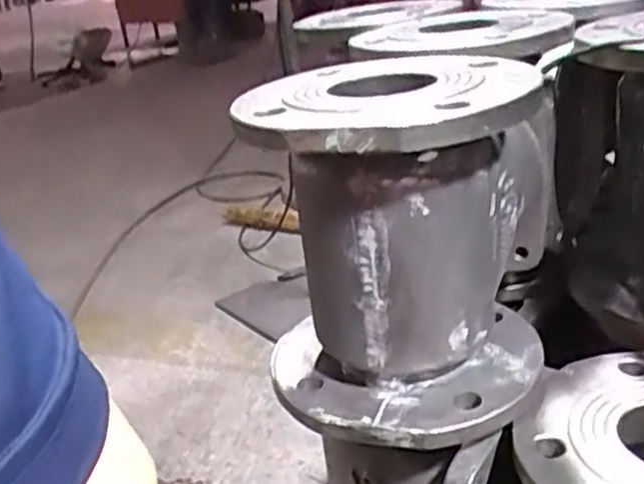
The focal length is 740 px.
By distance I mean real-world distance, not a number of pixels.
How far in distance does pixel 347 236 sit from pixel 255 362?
934 mm

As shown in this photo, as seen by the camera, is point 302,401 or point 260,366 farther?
point 260,366

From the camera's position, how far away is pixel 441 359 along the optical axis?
0.453 m

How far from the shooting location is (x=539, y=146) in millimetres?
469

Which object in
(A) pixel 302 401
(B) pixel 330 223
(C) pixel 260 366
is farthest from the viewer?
(C) pixel 260 366

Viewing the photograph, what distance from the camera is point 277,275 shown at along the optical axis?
4.946 ft

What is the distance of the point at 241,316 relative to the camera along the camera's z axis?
55.30 inches

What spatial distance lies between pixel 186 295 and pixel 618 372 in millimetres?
1198

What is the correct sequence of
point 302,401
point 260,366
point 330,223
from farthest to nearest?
point 260,366 > point 302,401 > point 330,223

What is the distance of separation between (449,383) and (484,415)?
0.127 feet

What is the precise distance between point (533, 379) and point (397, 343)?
9.9 centimetres

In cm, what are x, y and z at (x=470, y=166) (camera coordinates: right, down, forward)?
(8.4, -4.2, 41.7)

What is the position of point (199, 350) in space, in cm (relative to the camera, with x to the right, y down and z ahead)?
(-22.6, 19.9, 135.1)

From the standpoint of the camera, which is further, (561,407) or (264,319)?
(264,319)

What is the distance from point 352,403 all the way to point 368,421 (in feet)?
0.066

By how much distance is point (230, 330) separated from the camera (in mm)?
1392

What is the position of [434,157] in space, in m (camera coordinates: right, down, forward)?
(0.060, -0.045, 0.397)

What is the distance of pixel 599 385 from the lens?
1.560 feet

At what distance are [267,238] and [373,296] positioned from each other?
1277 millimetres

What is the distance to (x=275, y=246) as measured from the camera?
1.630 meters

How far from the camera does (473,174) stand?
1.357ft

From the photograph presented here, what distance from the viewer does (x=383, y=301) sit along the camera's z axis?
0.425 metres

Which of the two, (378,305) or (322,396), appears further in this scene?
(322,396)
